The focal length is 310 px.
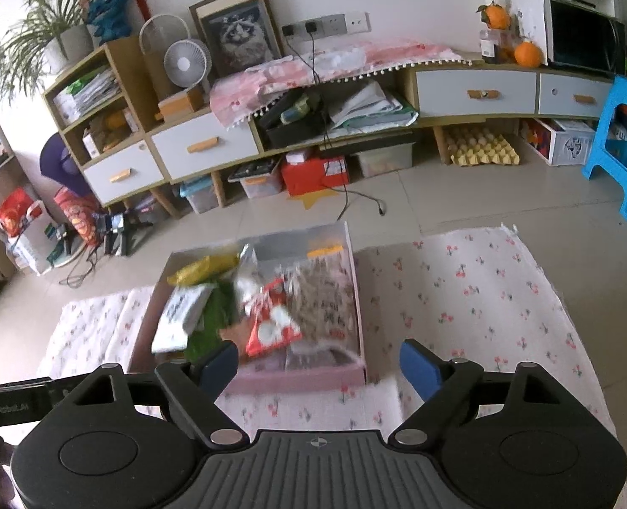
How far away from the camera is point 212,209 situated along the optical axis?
124.1 centimetres

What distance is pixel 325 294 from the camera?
30.2 centimetres

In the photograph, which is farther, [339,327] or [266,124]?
[266,124]

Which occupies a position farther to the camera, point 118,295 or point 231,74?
point 231,74

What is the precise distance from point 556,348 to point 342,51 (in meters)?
0.995

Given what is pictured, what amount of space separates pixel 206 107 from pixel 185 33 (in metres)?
0.374

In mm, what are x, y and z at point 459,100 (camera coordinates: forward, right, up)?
(871, 476, 516)

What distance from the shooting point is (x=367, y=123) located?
0.938 m

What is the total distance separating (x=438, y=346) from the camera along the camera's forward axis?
0.281 metres

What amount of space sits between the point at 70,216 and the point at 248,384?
1.516 meters

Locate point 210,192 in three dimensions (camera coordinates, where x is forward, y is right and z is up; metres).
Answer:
(1.192, -0.410, 0.251)

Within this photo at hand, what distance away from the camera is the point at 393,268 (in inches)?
14.42

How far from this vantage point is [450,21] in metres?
0.888

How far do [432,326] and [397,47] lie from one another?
931 mm

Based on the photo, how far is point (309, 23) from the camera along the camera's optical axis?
91.9 centimetres

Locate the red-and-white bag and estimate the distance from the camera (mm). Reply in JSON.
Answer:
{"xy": [272, 324], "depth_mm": 259}

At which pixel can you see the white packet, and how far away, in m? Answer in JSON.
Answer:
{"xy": [181, 315], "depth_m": 0.296}

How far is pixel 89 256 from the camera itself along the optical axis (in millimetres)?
1275

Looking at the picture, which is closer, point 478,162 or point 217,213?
point 478,162
